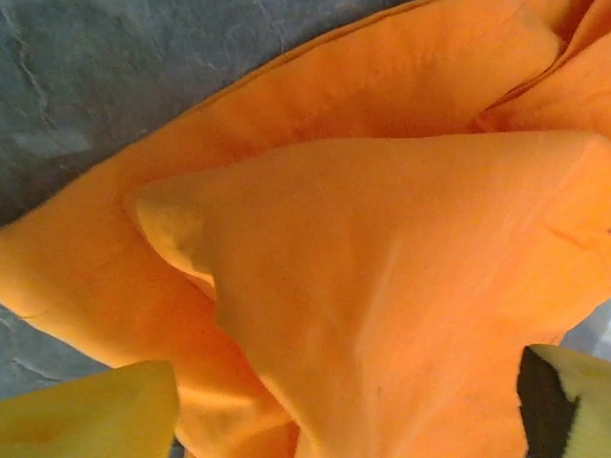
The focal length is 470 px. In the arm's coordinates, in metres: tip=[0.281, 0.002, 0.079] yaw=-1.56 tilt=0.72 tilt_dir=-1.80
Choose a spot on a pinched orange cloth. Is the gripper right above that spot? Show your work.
Pinched orange cloth: at (343, 243)
Going straight down, the gripper lands at: (268, 292)
Offset right in the picture ~ 0.024 m
Offset up in the picture ~ 0.001 m
Picture right, in the arm's axes = (cos(yaw), sin(yaw)) = (cos(-1.56), sin(-1.56)) = (0.011, -1.000)
Picture up, in the arm's axes = (-sin(yaw), cos(yaw)) = (1.000, 0.011)
Move = offset right * picture right + offset up * picture up = 0.024 * (0.011, -1.000) + 0.001 * (1.000, 0.011) = (0.001, -0.024) m
Target = tip + move = (0.281, 0.002) + (0.001, -0.024) = (0.282, -0.022) m
Distance to move = sqrt(0.001**2 + (-0.024)**2) = 0.024 m
Lined up (within 0.02 m)? 0.024 >= 0.02, so no
